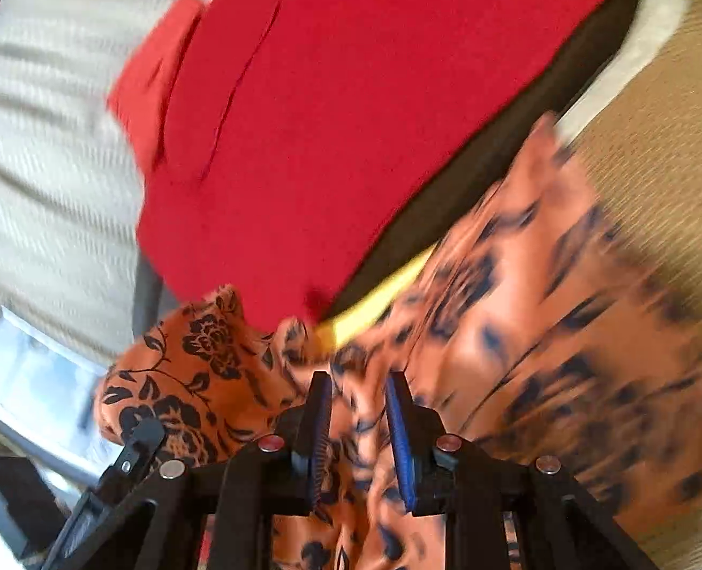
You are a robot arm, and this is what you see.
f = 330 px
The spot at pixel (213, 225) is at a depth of 56.6 cm.
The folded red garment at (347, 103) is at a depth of 37.2 cm.
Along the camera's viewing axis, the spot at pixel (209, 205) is 55.5 cm out.
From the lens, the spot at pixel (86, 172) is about 75.9 cm away.
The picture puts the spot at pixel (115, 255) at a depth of 95.2 cm.
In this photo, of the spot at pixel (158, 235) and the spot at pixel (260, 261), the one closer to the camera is the spot at pixel (260, 261).
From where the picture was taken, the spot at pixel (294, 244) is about 49.0 cm away.
